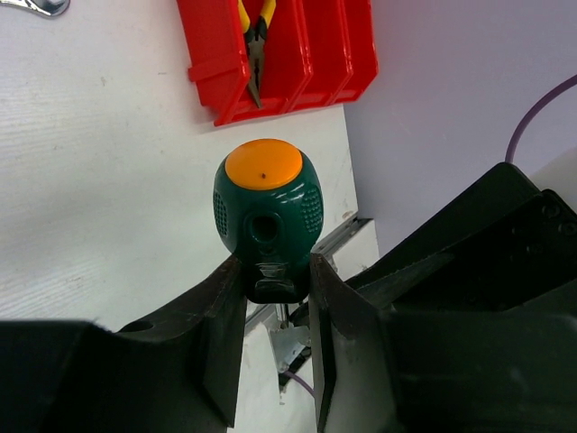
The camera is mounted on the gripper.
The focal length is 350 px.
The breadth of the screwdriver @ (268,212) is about 31mm.
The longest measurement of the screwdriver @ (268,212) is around 51mm.
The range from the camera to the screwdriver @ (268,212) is 91mm.
